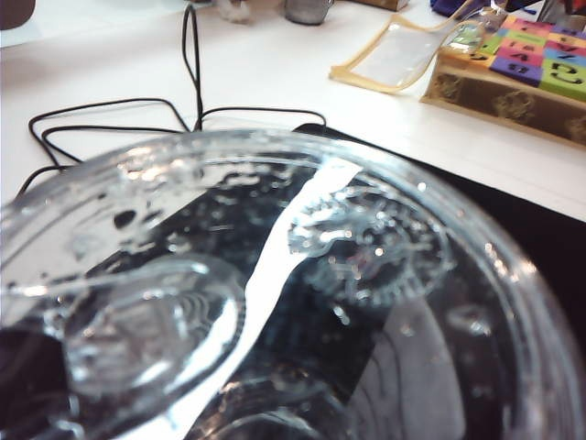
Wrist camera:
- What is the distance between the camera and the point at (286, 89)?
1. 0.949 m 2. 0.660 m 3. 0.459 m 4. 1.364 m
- 3
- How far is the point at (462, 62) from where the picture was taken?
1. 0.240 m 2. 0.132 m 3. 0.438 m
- 3
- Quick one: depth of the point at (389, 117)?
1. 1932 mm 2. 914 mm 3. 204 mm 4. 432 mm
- 4
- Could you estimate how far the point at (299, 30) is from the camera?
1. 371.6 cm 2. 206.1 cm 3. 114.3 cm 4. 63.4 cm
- 4
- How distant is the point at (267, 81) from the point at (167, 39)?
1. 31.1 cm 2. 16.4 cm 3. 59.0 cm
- 2
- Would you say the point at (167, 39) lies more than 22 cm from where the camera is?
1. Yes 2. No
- 1
